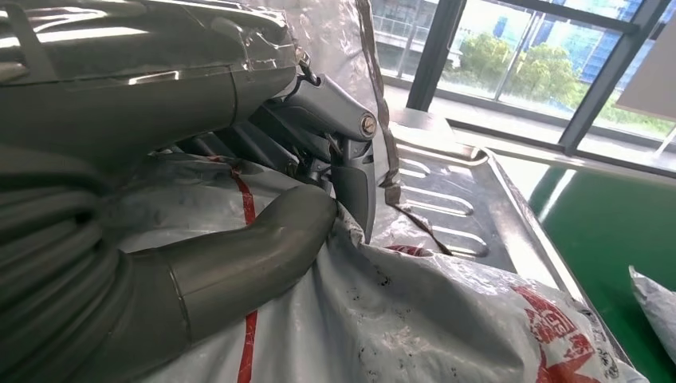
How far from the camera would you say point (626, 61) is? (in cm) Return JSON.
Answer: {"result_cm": 223.3}
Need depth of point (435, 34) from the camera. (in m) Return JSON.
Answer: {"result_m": 2.389}
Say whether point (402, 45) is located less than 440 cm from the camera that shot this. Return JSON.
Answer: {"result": true}
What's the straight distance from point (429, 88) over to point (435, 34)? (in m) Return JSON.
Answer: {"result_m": 0.371}
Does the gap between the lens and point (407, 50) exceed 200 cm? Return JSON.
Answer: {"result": true}
